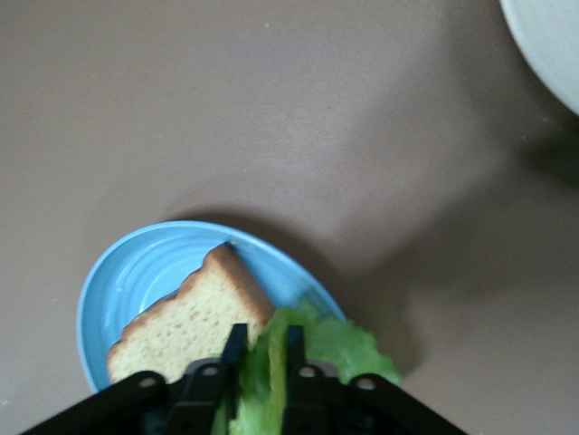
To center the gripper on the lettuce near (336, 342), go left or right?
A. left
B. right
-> B
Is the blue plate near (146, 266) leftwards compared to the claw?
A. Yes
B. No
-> A
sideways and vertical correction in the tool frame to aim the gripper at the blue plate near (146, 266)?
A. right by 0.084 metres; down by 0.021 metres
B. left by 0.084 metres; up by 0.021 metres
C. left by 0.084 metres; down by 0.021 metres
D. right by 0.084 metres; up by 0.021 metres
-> B
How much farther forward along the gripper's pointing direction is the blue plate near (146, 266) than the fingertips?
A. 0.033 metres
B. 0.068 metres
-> B
